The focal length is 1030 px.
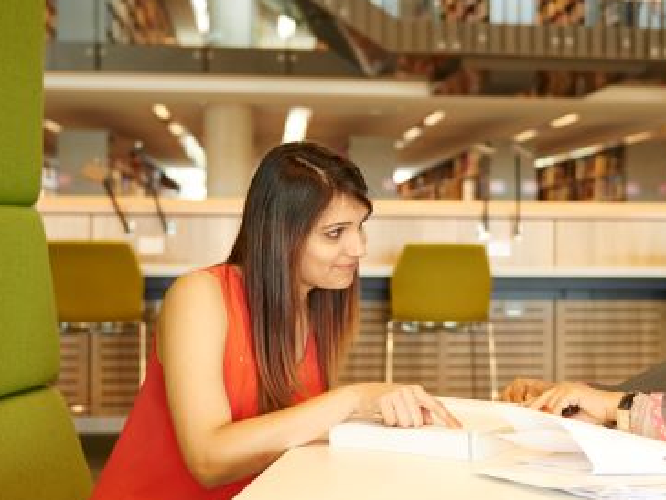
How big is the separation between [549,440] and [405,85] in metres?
9.97

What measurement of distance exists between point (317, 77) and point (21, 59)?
9.51 m

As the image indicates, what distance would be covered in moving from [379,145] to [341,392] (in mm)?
13429

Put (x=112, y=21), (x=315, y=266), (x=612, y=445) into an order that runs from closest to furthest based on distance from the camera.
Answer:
(x=612, y=445)
(x=315, y=266)
(x=112, y=21)

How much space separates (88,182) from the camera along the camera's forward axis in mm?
12418

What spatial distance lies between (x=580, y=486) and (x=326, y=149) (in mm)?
808

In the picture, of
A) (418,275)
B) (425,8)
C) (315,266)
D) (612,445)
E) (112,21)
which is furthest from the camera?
(112,21)

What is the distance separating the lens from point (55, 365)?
5.03 feet

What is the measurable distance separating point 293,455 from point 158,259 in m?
4.53

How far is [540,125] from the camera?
1418 cm

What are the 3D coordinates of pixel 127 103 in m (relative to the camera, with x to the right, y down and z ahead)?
(-2.32, -1.66, 11.92)

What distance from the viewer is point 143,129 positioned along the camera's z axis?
48.7ft

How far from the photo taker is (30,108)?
1428 mm

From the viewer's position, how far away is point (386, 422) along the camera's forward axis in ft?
4.51

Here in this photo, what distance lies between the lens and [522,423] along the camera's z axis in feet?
4.11

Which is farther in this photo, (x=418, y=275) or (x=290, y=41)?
(x=290, y=41)

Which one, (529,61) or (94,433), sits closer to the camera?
(94,433)

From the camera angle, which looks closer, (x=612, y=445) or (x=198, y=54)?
(x=612, y=445)

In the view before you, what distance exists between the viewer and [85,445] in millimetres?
4948

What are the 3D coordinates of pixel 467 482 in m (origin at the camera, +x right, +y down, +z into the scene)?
(0.14, 0.25, 1.10)

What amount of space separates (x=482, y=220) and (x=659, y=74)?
3943 mm

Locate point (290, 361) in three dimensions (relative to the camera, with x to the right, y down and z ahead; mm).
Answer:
(-64, 169, 1581)

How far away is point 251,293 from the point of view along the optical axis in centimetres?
158
